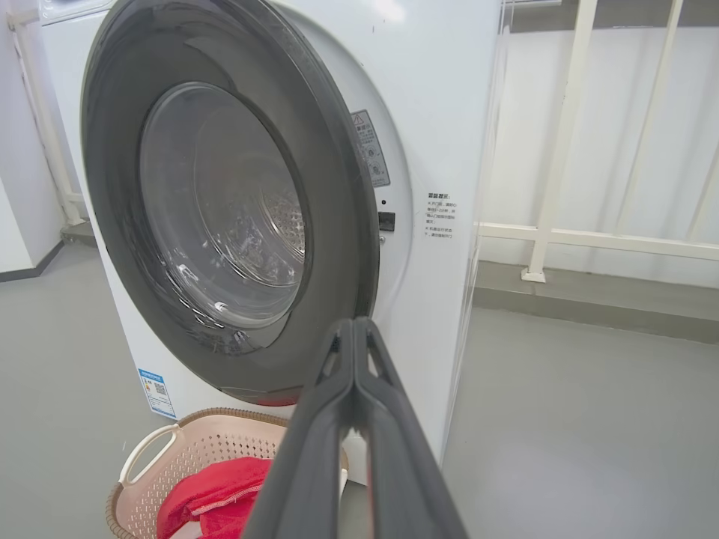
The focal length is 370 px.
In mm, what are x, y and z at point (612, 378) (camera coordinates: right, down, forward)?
(626, 271, 919)

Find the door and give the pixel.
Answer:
(341,188)

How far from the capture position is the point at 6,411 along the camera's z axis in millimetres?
784

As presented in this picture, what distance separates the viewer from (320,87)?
32.4cm

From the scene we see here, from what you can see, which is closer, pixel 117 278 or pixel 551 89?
pixel 117 278

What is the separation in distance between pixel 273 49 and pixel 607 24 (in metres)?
1.217

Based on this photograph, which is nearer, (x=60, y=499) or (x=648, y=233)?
(x=60, y=499)

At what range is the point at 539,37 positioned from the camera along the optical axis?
1.172 m

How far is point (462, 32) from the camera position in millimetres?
343

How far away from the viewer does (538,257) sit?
1.291 meters

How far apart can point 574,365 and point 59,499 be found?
46.08 inches

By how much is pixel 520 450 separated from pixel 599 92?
1.078 m

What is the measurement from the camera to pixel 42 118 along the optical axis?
179.6 cm

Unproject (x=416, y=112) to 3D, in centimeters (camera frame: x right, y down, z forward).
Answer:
(5.4, -15.3, 37.7)

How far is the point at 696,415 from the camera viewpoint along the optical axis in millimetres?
796

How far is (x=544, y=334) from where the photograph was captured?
1.114 metres

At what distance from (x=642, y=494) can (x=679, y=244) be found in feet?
2.820

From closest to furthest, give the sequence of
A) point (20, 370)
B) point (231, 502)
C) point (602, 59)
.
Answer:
point (231, 502)
point (20, 370)
point (602, 59)
